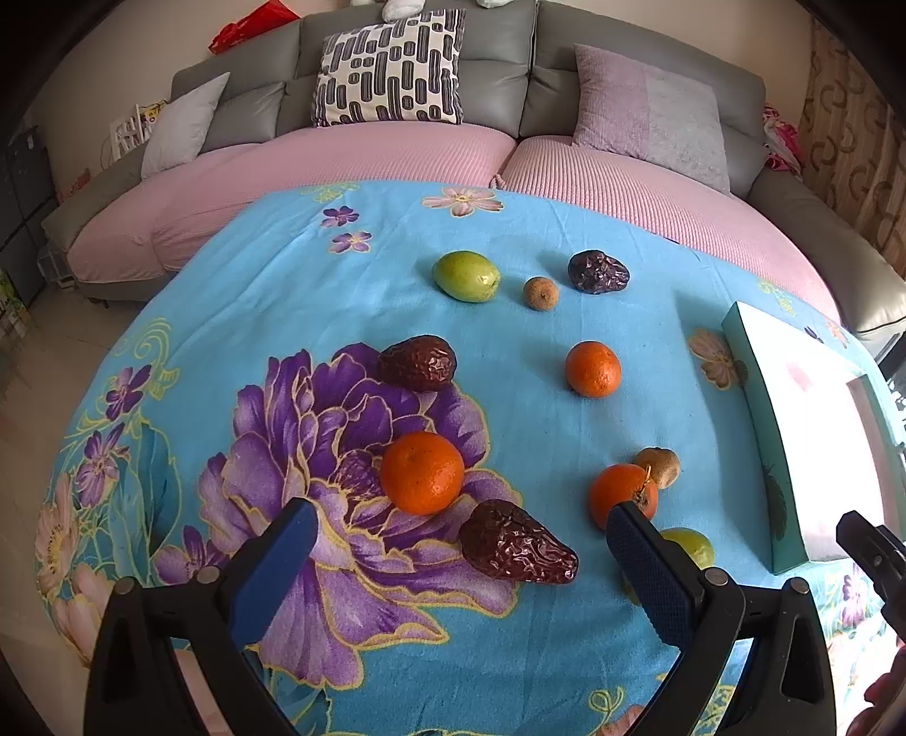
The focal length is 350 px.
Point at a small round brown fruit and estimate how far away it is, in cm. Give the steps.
Position in the image: (541, 293)
Edges: (522, 294), (559, 294)
Span in the image = 559 - 522 = 37 px
Physical span ≈ 2.7 cm
Distance = focal length · physical span / span in the image = 350 · 2.7 / 37 = 25.5 cm
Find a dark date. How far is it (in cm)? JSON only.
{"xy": [599, 272], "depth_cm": 24.3}
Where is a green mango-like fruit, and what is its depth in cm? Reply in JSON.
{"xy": [466, 276], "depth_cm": 23.5}
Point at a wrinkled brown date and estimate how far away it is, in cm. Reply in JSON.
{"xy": [513, 550], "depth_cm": 12.5}
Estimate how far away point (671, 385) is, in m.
0.207
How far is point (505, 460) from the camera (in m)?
0.173
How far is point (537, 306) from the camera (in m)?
0.244
